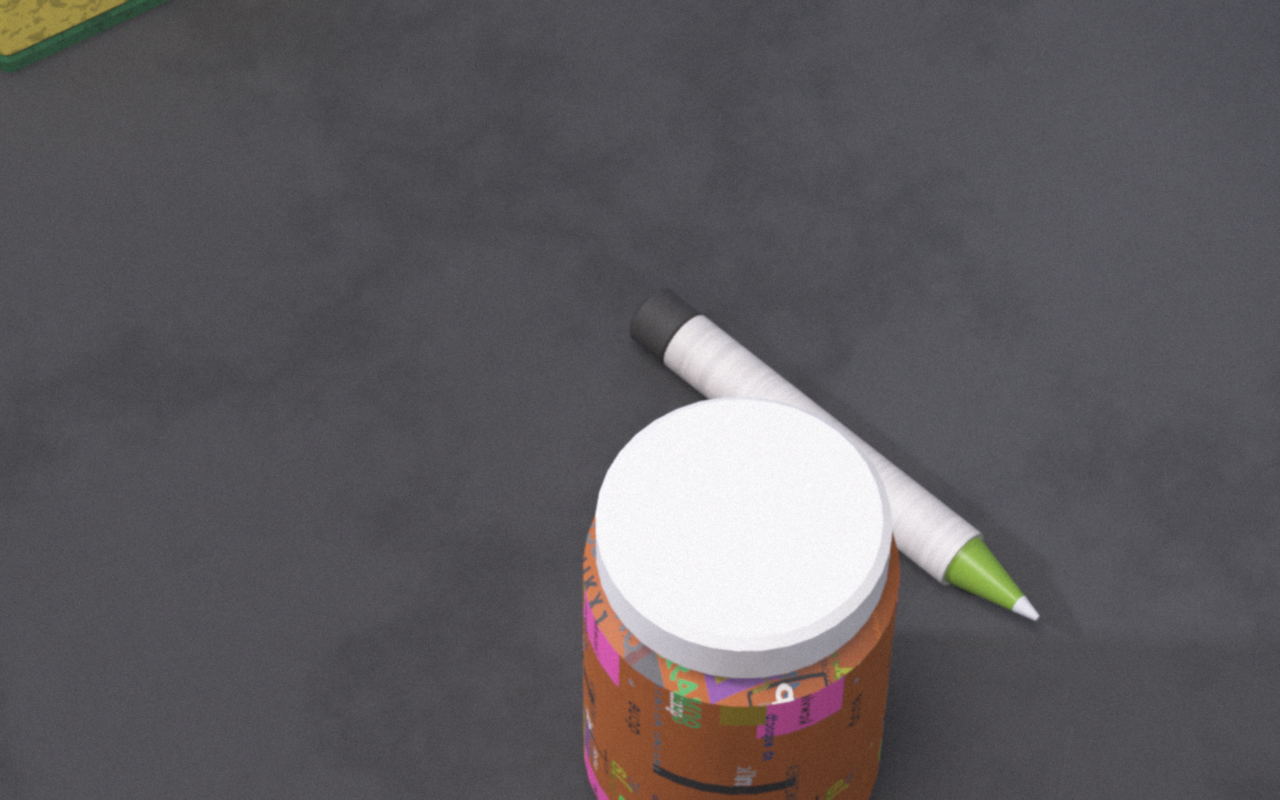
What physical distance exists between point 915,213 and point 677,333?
0.072 m

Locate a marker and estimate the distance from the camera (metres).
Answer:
(910, 502), 1.030 metres

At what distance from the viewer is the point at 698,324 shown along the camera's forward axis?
105.5cm

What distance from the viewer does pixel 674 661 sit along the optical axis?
0.923 meters

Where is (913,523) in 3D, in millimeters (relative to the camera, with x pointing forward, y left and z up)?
(1028, -60, -27)

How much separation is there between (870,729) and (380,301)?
177 mm

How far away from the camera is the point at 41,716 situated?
101.5cm

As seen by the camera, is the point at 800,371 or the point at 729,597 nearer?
the point at 729,597

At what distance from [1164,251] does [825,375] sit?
8.7cm

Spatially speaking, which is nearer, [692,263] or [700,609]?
[700,609]

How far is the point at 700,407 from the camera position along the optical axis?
37.01 inches

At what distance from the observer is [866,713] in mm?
957

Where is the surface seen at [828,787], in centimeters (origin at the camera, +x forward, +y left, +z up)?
(96.8, -3.9, -8.0)

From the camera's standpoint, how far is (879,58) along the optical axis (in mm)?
1113

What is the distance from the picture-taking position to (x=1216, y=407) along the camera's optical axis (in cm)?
106.1

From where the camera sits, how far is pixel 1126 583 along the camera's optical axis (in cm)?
103.6
